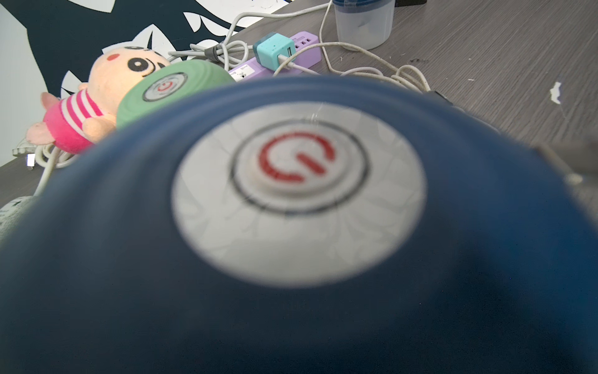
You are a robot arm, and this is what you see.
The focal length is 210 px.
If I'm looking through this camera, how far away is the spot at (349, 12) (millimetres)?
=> 291
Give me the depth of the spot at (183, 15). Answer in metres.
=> 0.448
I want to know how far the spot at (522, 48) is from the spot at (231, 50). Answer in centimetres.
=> 43.9
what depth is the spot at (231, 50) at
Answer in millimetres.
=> 400
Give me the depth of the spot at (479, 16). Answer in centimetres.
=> 31.7
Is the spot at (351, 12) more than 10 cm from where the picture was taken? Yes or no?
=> yes
